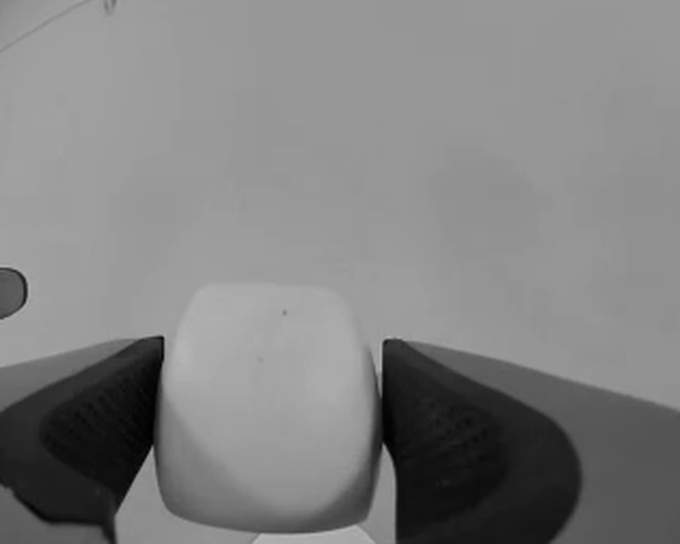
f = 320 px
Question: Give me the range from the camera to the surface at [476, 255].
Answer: 76.9 cm

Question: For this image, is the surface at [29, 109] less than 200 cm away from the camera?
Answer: Yes

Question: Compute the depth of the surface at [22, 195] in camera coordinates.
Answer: 87.8 cm

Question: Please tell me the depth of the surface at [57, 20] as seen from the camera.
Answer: 76.3 cm

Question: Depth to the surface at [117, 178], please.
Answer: 82.6 cm

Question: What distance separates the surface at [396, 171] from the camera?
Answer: 75.7 cm

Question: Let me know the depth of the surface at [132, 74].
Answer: 77.5 cm

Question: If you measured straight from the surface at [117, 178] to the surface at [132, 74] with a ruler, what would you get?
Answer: 35.1 cm

